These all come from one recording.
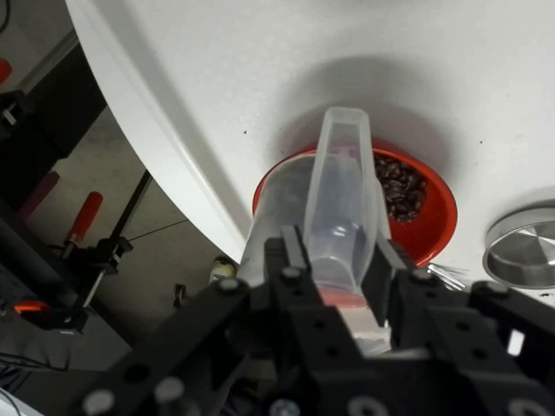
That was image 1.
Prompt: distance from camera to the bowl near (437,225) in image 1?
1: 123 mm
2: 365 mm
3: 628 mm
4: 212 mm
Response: 2

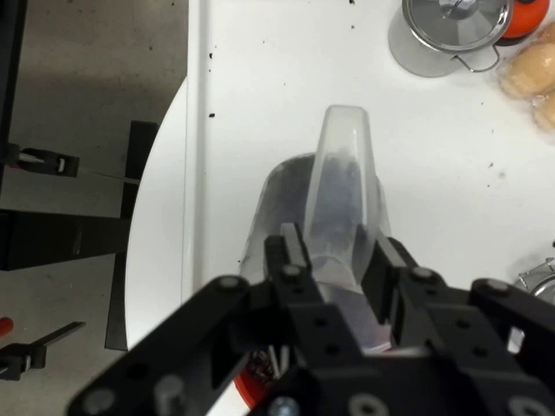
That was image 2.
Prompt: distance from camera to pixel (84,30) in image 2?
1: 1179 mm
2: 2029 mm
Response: 1

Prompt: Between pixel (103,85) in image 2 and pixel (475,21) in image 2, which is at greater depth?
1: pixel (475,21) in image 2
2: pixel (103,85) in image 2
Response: 2

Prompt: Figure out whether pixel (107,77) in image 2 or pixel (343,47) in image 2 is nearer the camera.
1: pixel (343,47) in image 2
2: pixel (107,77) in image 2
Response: 1

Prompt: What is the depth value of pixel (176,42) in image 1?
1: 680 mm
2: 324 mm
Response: 2

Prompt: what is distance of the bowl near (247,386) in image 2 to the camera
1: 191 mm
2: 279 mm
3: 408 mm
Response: 3

